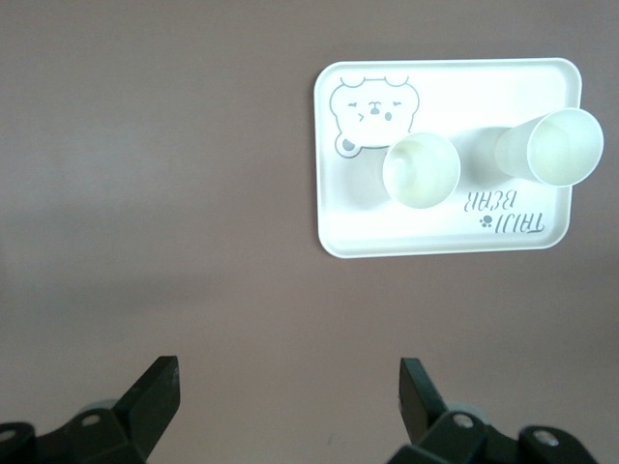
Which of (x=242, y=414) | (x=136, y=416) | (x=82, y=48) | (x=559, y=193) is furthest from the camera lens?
(x=242, y=414)

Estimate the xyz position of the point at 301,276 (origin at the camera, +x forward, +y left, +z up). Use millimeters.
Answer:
(462, 14, -50)

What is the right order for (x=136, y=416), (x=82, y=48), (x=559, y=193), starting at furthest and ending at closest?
(x=559, y=193), (x=82, y=48), (x=136, y=416)

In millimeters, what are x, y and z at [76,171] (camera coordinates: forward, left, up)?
(426, 270, 74)

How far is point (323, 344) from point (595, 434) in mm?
412

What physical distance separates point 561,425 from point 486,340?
178 mm

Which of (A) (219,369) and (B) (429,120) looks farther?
(A) (219,369)

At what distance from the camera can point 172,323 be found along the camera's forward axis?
0.464 m

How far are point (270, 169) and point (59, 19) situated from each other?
0.272 meters

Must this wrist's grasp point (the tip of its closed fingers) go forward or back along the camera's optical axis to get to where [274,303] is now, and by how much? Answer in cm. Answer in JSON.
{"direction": "forward", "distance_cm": 30.2}

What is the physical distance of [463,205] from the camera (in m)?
0.454

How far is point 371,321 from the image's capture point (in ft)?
1.565

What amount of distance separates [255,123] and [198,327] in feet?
0.845

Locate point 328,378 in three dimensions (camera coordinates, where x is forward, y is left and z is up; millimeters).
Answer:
(488, -21, -186)

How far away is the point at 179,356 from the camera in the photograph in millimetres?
472

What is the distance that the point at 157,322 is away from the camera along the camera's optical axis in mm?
463

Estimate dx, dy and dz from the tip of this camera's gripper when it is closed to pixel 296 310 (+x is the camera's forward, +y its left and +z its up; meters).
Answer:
(0.305, 0.010, -0.031)

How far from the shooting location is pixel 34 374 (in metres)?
0.466

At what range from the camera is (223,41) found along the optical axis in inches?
16.13

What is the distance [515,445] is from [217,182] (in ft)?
1.291

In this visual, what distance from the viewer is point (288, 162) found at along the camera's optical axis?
43.7cm

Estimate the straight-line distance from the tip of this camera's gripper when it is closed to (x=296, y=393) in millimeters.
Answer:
356

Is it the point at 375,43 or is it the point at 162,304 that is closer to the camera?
the point at 375,43

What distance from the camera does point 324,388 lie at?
490 mm

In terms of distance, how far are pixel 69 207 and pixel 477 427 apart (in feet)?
1.556

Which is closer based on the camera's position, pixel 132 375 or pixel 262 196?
pixel 262 196

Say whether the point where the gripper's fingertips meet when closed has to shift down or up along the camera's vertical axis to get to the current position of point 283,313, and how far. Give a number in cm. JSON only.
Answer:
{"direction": "down", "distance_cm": 3.5}
